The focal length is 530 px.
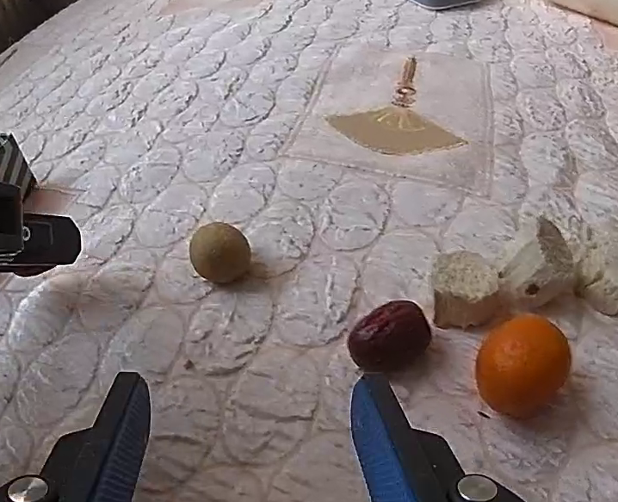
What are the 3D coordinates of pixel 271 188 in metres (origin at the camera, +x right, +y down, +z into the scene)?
(-0.018, -0.030, 0.250)

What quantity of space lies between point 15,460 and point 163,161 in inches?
6.68

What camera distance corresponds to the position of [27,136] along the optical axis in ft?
1.050

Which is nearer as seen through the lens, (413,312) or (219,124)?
(413,312)

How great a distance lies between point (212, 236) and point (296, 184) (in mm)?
61

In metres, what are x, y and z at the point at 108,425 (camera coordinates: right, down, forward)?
(-0.035, 0.032, 0.087)

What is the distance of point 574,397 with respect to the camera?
0.160 meters

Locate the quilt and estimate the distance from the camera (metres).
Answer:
[238, 90], 0.317 metres

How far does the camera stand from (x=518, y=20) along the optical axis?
1.175ft

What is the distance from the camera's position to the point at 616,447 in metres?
0.145

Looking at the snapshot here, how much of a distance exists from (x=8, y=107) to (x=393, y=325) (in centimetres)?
35.5

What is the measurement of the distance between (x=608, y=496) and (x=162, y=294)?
0.183 metres

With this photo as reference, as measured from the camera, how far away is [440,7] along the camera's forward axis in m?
0.374

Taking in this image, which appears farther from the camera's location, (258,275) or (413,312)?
(258,275)

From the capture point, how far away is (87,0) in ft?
1.758

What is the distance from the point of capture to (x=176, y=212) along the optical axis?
0.801 ft

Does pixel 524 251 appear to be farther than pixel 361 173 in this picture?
No

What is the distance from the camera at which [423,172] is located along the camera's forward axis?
0.246m
